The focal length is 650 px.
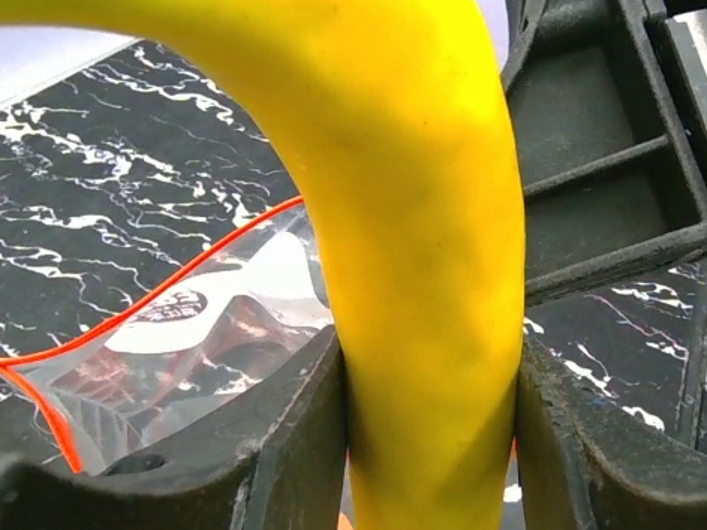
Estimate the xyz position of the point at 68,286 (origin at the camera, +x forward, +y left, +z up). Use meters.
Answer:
(0.536, 0.219, -0.017)

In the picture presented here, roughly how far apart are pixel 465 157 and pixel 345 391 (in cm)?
5.8

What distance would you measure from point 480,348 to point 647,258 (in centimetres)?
5.0

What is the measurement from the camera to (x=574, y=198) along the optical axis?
14.5 cm

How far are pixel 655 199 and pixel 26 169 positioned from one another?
0.612 m

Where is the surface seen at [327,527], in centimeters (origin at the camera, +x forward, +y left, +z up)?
(11.8, 0.4, -4.8)

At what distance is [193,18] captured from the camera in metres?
0.077

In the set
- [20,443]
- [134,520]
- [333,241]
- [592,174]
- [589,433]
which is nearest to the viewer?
[134,520]

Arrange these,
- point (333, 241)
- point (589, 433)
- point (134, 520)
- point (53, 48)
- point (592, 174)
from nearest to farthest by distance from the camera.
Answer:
point (134, 520) < point (589, 433) < point (333, 241) < point (592, 174) < point (53, 48)

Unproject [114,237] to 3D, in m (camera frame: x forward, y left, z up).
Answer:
(0.579, 0.199, 0.023)

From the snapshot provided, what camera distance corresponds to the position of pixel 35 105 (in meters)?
0.702

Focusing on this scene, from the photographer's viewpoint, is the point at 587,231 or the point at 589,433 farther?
the point at 587,231

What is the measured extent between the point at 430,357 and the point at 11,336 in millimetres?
464

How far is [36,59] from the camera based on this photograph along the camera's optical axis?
0.728 metres

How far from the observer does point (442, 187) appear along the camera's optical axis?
0.310ft

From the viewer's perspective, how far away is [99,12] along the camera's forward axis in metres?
0.074

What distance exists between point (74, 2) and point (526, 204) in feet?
0.337

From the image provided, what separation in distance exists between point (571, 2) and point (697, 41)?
0.099 ft

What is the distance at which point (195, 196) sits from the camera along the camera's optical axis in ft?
2.059

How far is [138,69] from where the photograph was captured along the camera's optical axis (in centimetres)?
77.5

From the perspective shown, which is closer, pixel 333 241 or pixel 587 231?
pixel 333 241

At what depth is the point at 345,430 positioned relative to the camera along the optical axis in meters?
0.136

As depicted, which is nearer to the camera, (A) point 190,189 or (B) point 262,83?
(B) point 262,83
